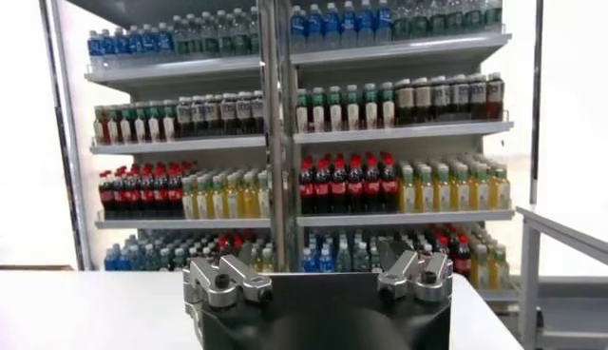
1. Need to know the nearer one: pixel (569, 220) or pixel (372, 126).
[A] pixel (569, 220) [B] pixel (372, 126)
A
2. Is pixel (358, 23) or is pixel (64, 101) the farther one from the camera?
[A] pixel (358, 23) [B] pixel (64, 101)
B
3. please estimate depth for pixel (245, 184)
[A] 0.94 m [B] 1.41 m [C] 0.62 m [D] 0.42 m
B
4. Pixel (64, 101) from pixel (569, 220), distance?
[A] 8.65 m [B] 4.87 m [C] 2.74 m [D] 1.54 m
C
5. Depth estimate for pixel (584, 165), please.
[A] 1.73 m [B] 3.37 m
A
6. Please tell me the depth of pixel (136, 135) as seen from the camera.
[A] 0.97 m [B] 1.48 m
B
